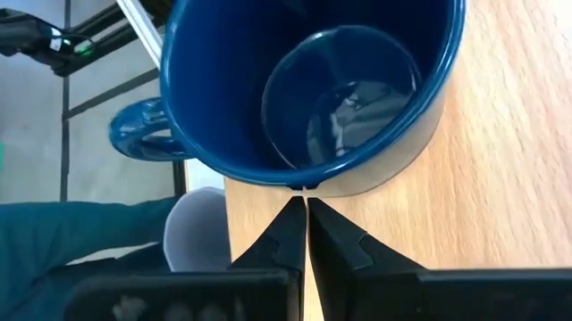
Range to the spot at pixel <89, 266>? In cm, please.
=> Roughly 85.8 centimetres from the viewpoint.
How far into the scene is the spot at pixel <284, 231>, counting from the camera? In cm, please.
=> The camera is 7.6 centimetres from the spot at pixel <284, 231>.
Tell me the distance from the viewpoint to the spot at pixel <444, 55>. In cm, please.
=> About 7.7 centimetres from the camera.
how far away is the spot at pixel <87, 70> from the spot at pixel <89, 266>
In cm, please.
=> Just about 154.4 centimetres.
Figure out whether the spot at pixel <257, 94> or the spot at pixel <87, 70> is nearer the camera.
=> Should be the spot at pixel <257, 94>.
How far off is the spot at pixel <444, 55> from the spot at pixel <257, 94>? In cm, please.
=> That's roughly 10.1 centimetres.
